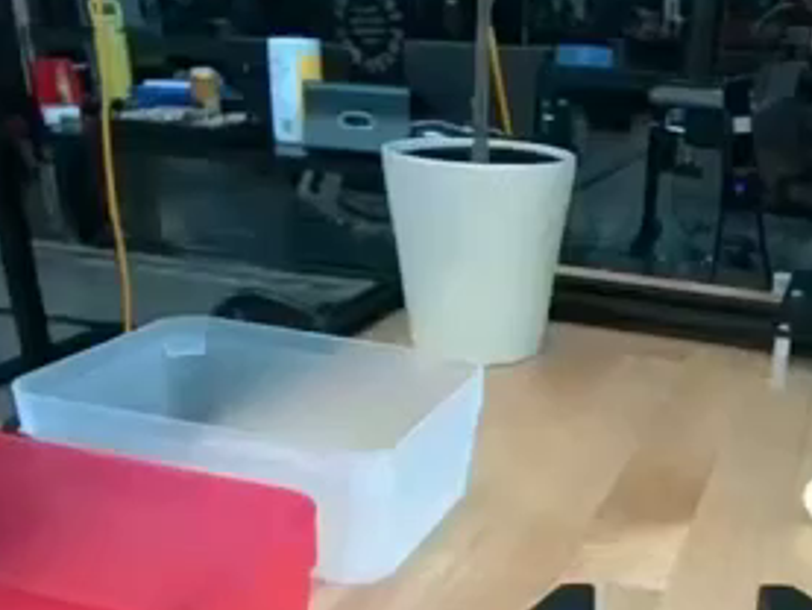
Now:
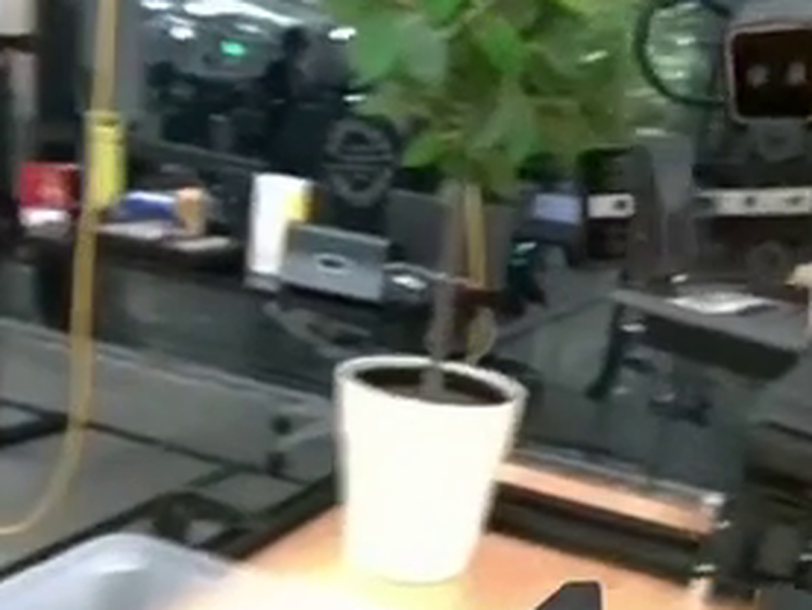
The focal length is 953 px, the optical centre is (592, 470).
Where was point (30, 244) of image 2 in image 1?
[53, 143]
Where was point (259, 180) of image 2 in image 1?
[271, 43]
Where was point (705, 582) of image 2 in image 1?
[786, 342]
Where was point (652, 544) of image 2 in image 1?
[725, 314]
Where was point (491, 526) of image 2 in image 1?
[554, 315]
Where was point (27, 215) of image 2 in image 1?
[45, 113]
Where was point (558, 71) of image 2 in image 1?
out of view
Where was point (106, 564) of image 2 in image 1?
[172, 348]
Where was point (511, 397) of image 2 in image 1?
[561, 158]
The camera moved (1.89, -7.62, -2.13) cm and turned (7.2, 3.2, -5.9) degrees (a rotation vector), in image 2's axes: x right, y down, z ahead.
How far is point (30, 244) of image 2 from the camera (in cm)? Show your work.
Same point in image 1: (53, 143)
Lens distortion: small
Without the rotation = (53, 143) rotated by (-7.2, -3.2, 5.9) degrees = (34, 208)
Parallax in y = 208 - 244 = -36 px
Pixels from centre = 208 - 470 = -262 px
Depth = (focal length × move down - pixels from centre × move ahead) / parallax = (953 × (-7.62) - (-262) × (-2.13)) / (-36) = (-7261.86 - 558.06) / (-36) = -7819.92 / (-36) = 217.2 cm
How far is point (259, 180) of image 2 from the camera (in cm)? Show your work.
Same point in image 1: (271, 43)
Lens distortion: small
Without the rotation = (271, 43) rotated by (-7.2, -3.2, 5.9) degrees = (267, 141)
Parallax in y = 141 - 180 = -39 px
Pixels from centre = 141 - 470 = -329 px
Depth = (focal length × move down - pixels from centre × move ahead) / parallax = (953 × (-7.62) - (-329) × (-2.13)) / (-39) = (-7261.86 - 700.77) / (-39) = -7962.63 / (-39) = 204.2 cm
